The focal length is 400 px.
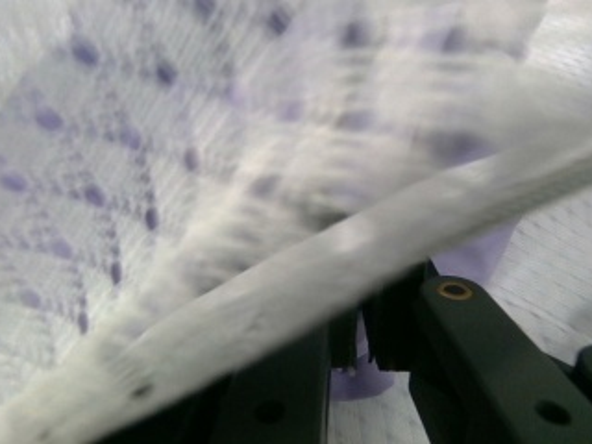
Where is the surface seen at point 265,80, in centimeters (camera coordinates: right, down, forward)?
(-1.4, -6.7, 19.1)

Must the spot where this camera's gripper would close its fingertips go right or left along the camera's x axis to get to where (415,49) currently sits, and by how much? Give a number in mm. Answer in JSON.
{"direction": "right", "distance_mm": 42}

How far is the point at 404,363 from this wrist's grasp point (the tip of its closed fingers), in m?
0.04

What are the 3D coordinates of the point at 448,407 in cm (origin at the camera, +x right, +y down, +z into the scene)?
(2.5, 3.0, 6.4)

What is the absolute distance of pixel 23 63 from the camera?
198 millimetres

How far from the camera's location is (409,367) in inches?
3.12

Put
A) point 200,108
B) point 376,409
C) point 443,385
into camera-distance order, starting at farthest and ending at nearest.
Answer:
point 200,108
point 376,409
point 443,385

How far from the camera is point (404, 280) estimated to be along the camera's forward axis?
0.255ft

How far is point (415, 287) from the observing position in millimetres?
77

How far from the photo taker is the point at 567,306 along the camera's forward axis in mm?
118

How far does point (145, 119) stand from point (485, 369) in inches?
6.97

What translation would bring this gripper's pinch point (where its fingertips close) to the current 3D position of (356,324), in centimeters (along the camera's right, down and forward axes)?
(-0.2, 1.9, -2.9)

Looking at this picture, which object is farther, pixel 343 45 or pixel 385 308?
pixel 343 45

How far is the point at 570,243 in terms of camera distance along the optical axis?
5.02 inches

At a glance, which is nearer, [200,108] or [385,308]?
[385,308]

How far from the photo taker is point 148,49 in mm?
200

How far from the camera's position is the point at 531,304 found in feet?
0.37

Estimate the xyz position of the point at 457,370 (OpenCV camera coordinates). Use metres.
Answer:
(0.025, 0.023, 0.060)

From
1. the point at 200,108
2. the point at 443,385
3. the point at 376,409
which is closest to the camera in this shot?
the point at 443,385

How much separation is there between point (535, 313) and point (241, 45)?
170mm

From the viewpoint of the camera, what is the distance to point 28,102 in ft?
0.63

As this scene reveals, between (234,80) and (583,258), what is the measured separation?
0.16m

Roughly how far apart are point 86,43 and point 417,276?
0.666 feet

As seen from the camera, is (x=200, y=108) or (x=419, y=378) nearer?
(x=419, y=378)

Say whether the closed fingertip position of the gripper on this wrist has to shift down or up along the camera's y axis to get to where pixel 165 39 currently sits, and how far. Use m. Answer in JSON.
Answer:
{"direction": "up", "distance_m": 0.092}
